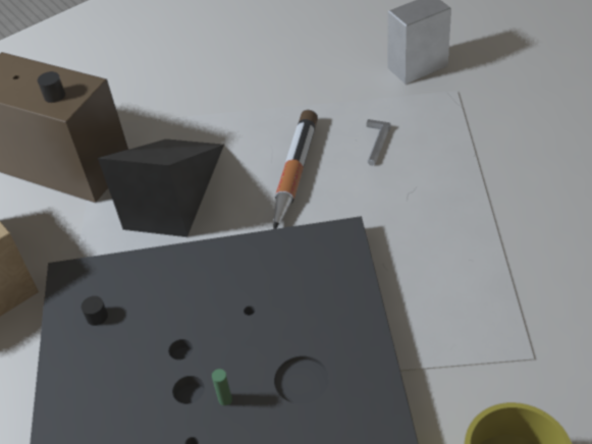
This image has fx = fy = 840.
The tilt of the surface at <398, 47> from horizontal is 90 deg.
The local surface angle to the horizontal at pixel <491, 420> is 90 deg.
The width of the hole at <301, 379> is 1.2 inches.
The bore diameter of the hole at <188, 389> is 0.7 inches.
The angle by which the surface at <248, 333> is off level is 0 deg.
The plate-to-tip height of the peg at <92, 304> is 0.5 inches.
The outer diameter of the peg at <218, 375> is 0.3 inches.
